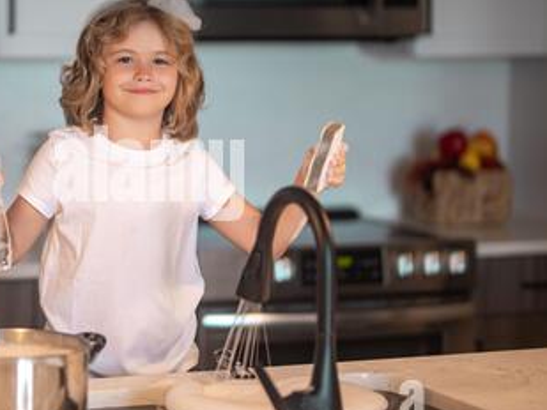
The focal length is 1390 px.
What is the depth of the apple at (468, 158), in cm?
381.2
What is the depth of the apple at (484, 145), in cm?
388.0
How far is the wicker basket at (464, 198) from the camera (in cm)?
383.6
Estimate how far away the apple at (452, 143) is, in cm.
385.4
